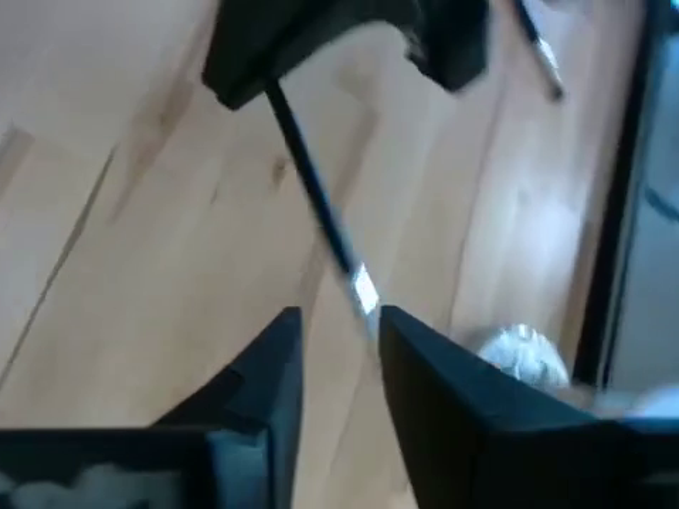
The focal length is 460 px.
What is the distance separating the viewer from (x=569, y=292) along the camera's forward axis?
37.7cm

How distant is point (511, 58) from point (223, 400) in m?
0.381

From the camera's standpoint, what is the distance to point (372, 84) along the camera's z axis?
30.0 centimetres

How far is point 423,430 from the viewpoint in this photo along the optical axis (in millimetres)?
80

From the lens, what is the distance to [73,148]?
210mm

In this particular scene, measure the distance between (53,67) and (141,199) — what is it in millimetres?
74

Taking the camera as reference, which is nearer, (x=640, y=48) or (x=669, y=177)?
(x=640, y=48)

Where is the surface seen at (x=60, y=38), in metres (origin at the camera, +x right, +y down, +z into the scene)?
(-0.135, -0.104, 0.210)

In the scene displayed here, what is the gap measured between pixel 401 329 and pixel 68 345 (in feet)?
0.587

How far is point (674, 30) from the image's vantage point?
473 millimetres

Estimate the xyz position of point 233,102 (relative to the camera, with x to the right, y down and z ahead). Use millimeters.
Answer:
(-38, -55, 163)

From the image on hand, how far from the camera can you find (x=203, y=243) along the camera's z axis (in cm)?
23.8

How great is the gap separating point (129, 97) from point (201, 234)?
0.078m

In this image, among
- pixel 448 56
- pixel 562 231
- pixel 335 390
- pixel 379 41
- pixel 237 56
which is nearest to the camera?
pixel 237 56

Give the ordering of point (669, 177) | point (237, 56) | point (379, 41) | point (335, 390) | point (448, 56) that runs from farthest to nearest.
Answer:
1. point (669, 177)
2. point (379, 41)
3. point (335, 390)
4. point (448, 56)
5. point (237, 56)

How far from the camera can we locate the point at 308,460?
25.8 centimetres

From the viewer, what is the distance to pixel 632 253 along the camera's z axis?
398 millimetres

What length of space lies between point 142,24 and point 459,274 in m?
0.245

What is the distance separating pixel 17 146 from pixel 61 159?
19 millimetres

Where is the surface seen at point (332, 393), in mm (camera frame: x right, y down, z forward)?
(-5, 81, 269)

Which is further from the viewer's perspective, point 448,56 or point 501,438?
point 448,56

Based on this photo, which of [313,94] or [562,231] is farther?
[562,231]

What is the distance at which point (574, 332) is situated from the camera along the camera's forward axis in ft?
1.236
